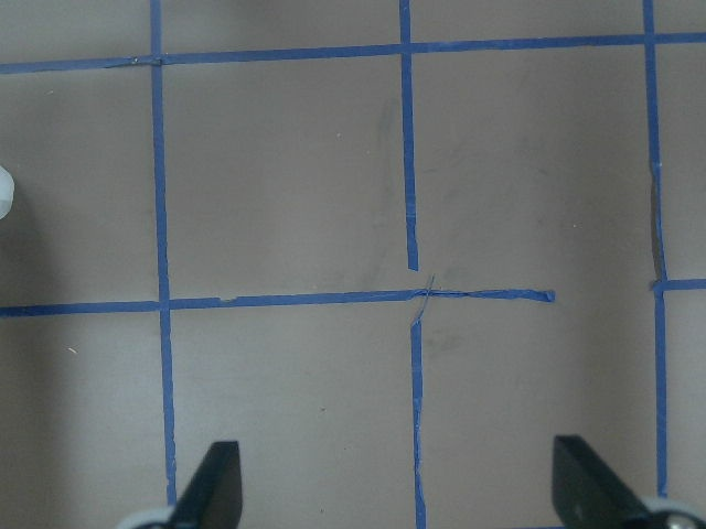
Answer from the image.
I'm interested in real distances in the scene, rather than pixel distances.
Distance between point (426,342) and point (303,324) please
12.2 centimeters.
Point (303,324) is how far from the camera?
50.6 centimeters.
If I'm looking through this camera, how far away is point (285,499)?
51.1 centimeters.
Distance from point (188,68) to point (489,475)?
49.9 centimeters.
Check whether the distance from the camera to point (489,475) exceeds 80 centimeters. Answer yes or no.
No.
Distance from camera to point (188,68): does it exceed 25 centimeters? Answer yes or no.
Yes.
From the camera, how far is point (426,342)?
50.5 centimeters.
